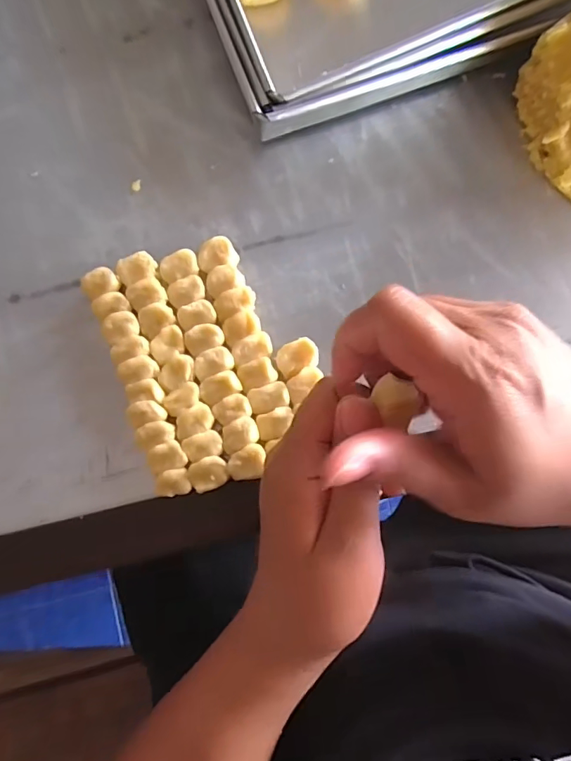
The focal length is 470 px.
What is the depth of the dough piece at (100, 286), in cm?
31.3
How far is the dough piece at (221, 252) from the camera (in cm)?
32.1
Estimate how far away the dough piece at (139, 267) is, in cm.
31.5
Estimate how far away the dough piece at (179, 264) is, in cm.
31.7
